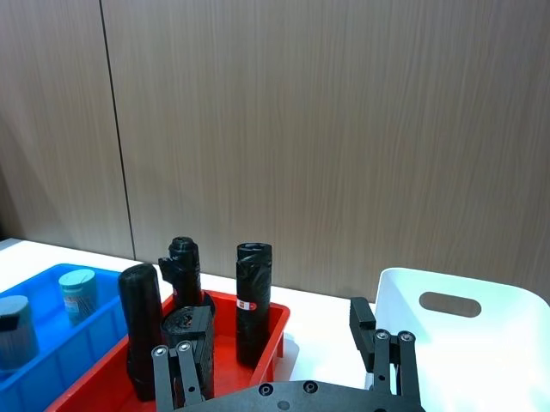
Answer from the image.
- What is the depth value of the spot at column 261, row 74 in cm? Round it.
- 55 cm.
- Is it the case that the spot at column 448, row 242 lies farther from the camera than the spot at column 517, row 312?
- Yes.
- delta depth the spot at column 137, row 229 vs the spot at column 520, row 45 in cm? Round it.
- 28 cm.
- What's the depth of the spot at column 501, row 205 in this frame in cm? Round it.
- 50 cm.
